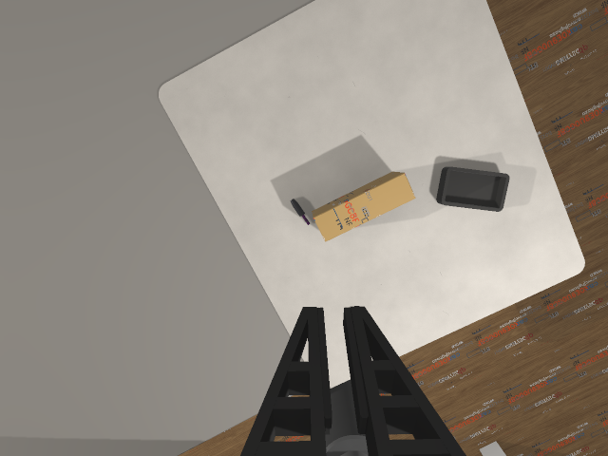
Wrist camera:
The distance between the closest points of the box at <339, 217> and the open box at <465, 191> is 4.1 centimeters.
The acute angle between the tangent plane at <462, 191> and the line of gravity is 90 degrees.
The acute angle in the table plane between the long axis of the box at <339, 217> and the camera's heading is 66 degrees.
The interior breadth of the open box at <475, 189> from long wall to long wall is 3.6 centimeters.
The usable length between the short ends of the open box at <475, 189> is 6.5 centimeters.
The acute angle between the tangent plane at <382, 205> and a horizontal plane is 0 degrees.
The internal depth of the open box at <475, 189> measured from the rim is 1.3 centimeters.
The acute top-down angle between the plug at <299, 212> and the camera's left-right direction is 55 degrees.
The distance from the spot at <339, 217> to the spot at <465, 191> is 16.2 centimeters.
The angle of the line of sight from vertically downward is 10 degrees.
